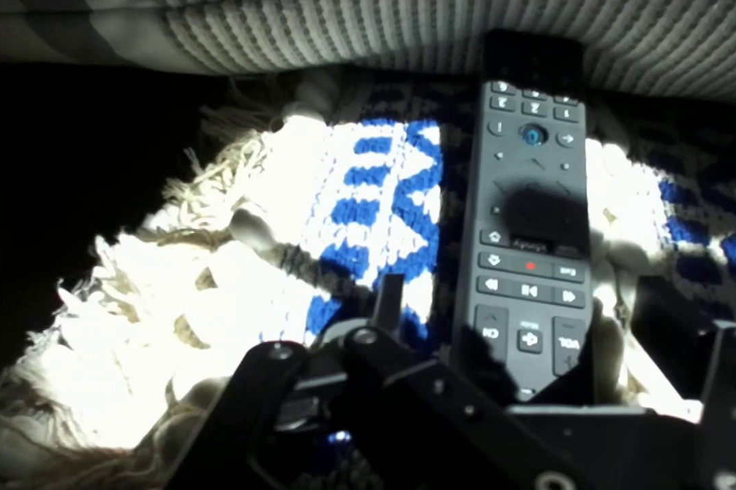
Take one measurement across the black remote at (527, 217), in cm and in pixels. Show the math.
True span ≈ 4.3 cm
Opposite edges: (465, 211), (588, 223)
Span in pixels = √((588 - 465)² + (223 - 211)²) = 124 px
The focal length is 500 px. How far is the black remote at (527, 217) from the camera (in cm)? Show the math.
Depth = focal length · true span / span in pixels = 500 · 4.3 / 124 = 17.3 cm
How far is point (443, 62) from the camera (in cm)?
22.5
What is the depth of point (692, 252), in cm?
20.1
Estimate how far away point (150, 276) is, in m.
0.18
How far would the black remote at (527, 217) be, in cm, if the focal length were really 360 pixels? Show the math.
Depth = focal length · true span / span in pixels = 360 · 4.3 / 124 = 12.5 cm
